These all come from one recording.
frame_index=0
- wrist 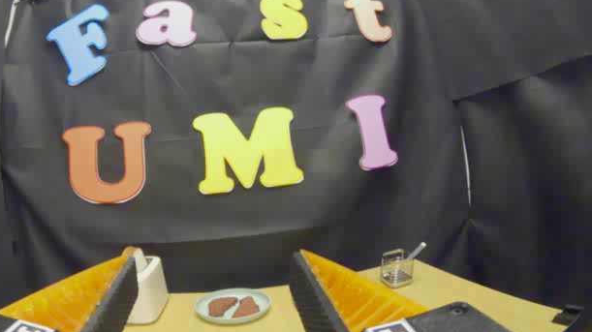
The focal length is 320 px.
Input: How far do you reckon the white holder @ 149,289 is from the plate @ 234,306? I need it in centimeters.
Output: ~20.7 cm
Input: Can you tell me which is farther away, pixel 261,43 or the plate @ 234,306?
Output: Pixel 261,43
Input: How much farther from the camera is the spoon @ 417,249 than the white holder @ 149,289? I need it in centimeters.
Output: ~16.7 cm
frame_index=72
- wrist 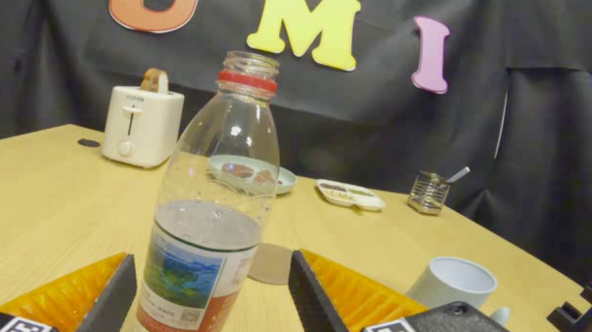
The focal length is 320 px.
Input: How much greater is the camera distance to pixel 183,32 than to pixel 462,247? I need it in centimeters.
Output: ~24.0 cm
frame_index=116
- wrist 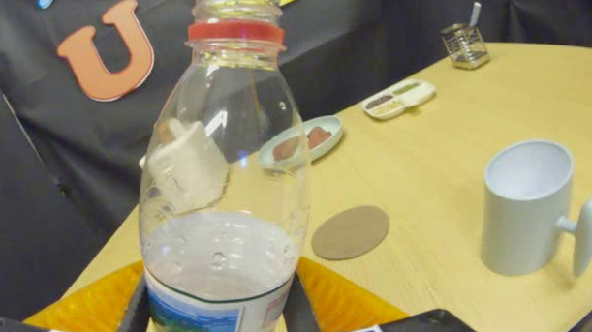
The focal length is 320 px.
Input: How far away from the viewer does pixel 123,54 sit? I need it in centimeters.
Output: ~78.0 cm
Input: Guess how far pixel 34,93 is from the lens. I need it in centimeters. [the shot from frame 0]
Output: ~85.4 cm
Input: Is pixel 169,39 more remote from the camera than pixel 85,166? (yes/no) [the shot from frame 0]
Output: Yes
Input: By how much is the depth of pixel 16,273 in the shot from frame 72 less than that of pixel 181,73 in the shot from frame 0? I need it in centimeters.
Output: 87.5 cm
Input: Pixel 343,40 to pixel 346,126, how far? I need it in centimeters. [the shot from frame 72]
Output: ~31.1 cm
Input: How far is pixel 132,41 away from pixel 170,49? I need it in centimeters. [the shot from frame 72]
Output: ~12.0 cm
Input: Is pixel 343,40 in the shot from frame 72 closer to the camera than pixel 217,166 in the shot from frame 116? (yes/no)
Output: No
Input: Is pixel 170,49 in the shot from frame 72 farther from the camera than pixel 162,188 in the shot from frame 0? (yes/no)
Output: No
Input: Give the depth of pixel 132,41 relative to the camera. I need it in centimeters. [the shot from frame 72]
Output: ~74.2 cm
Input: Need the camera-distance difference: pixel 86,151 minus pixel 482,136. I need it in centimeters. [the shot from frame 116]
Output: ~42.7 cm
